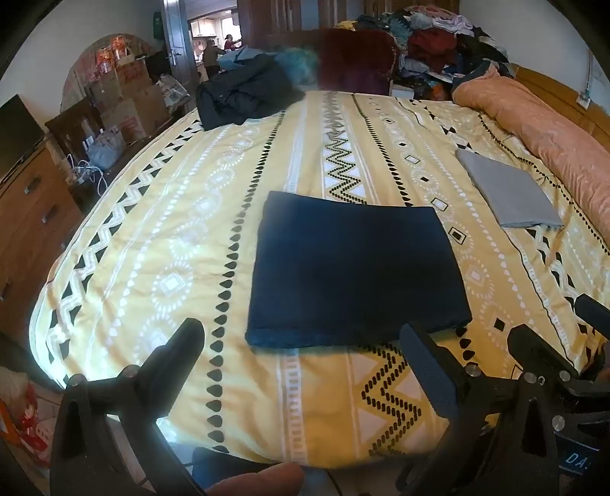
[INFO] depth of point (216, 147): 0.64 m
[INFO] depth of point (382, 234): 0.36 m
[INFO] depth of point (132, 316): 0.29 m
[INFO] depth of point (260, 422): 0.21 m
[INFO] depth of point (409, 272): 0.31 m
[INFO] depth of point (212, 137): 0.70 m
